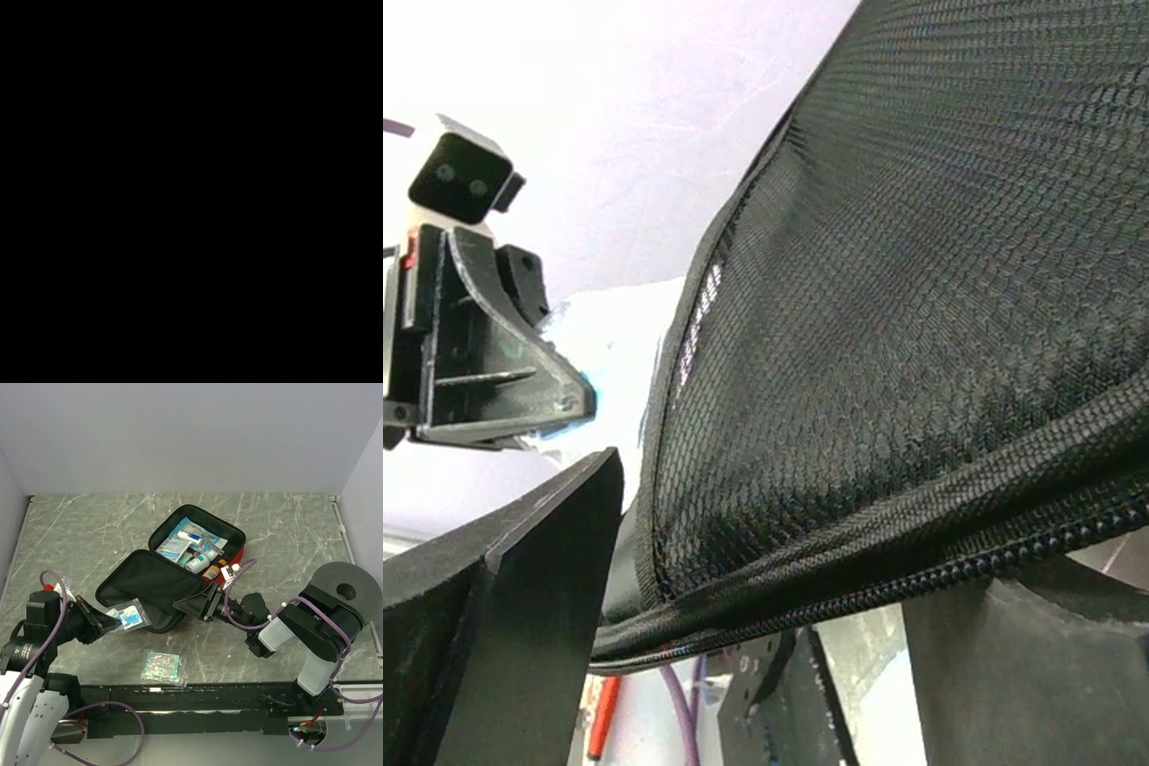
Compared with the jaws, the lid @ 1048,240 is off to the right.
